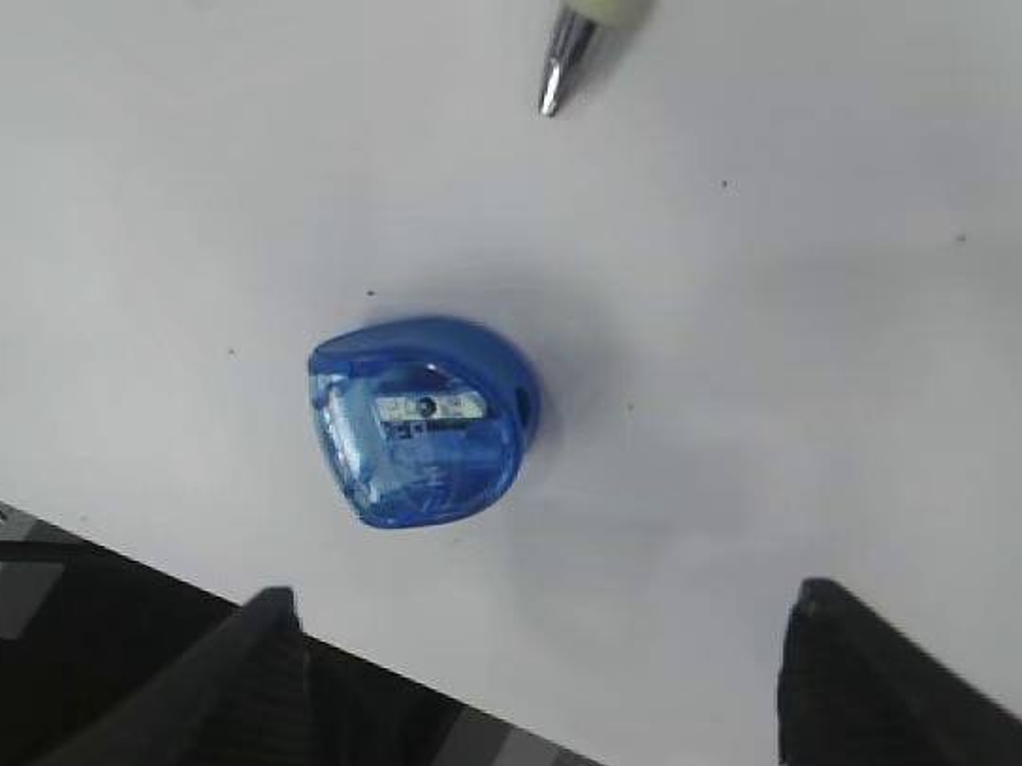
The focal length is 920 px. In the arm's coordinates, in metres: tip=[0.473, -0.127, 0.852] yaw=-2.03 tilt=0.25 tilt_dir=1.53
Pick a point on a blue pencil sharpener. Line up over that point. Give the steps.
Blue pencil sharpener: at (424, 403)
Spot straight below the gripper: (605, 392)
Offset right in the image ≈ -0.030 m
Offset up in the image ≈ 0.002 m
Image right, in the arm's axes = (cos(yaw), sin(yaw)) = (cos(-2.03), sin(-2.03)) = (-0.443, -0.896)
Image up, in the arm's axes = (-sin(yaw), cos(yaw)) = (0.896, -0.443)
Move = offset right × image right + offset up × image up = -0.030 × (-0.443, -0.896) + 0.002 × (0.896, -0.443) = (0.015, 0.026) m
Goal = tip + move = (0.473, -0.127) + (0.015, 0.026) = (0.488, -0.101) m
Distance to move = √(0.015² + 0.026²) = 0.030 m
Lined up before moving (within 0.02 m)? 0.030 ≥ 0.02, so no
